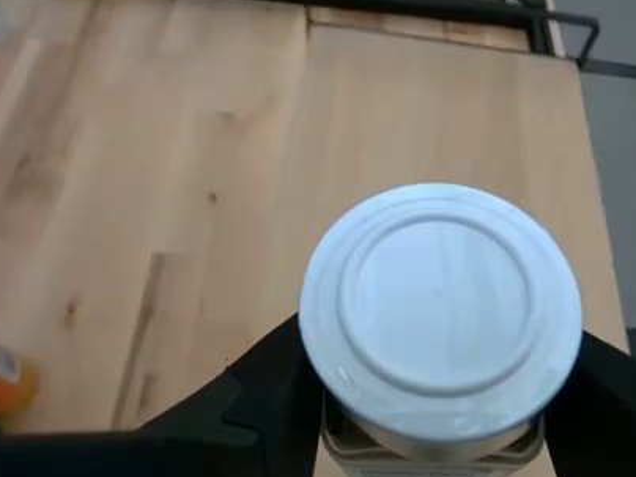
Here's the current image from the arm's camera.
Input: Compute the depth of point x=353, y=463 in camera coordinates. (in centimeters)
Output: About 9.7 centimeters.
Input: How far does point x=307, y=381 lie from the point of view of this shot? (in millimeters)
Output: About 80 millimeters.
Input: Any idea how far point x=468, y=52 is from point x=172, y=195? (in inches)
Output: About 11.0 inches.
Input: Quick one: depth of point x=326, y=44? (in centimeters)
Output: About 35.9 centimeters.
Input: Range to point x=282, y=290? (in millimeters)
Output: About 269 millimeters.
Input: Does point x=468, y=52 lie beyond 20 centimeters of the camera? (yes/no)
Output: Yes.
